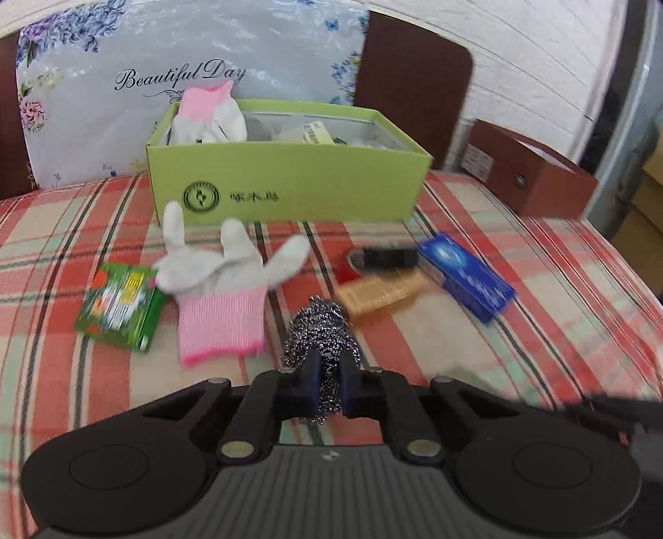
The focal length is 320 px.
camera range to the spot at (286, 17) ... 30 cm
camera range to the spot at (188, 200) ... 27 cm
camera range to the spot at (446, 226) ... 39 cm
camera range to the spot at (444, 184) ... 47 cm
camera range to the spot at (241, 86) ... 35 cm
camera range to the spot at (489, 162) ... 50 cm
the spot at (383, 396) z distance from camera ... 9 cm
